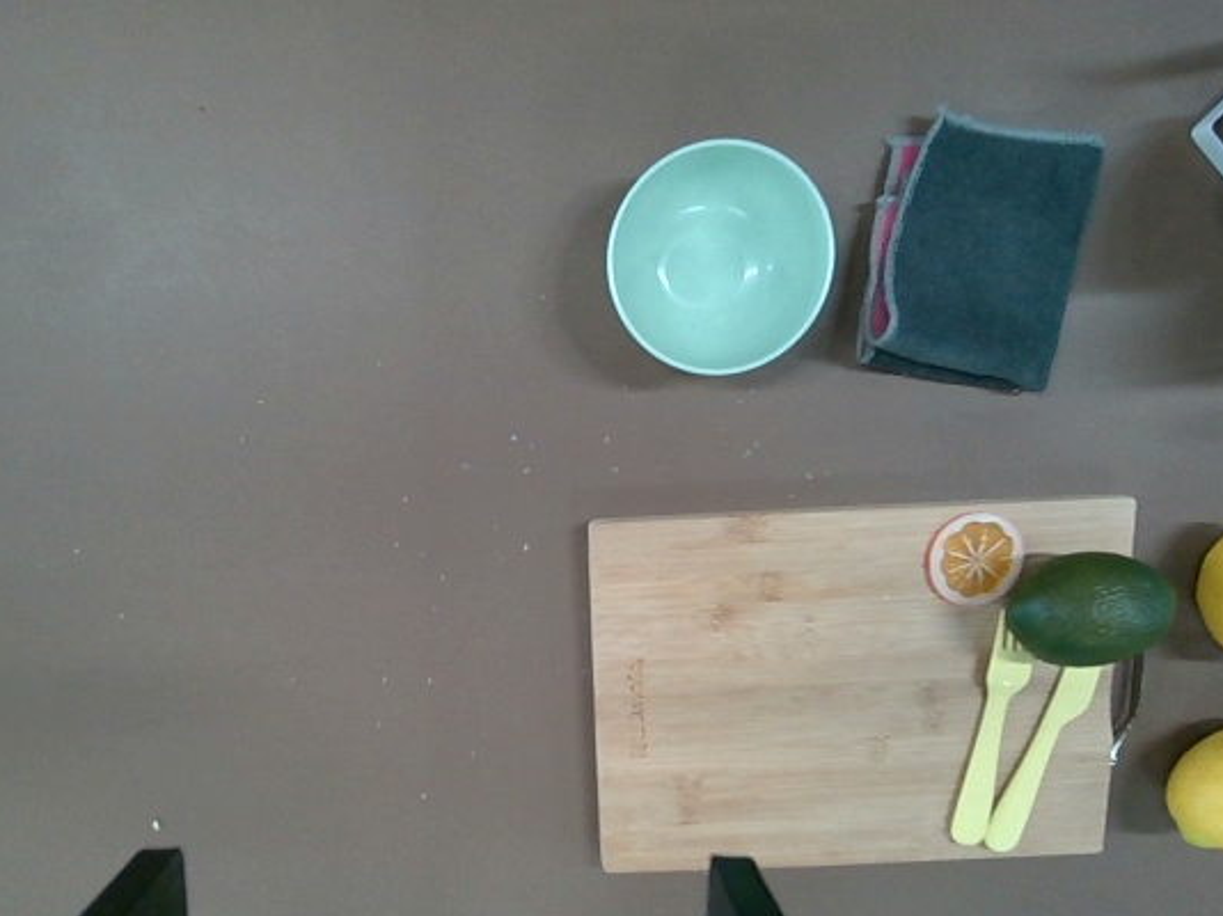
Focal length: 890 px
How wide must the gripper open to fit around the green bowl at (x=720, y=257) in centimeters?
Around 11.8 cm
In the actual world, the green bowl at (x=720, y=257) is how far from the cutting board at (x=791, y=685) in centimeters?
Around 26.3 cm
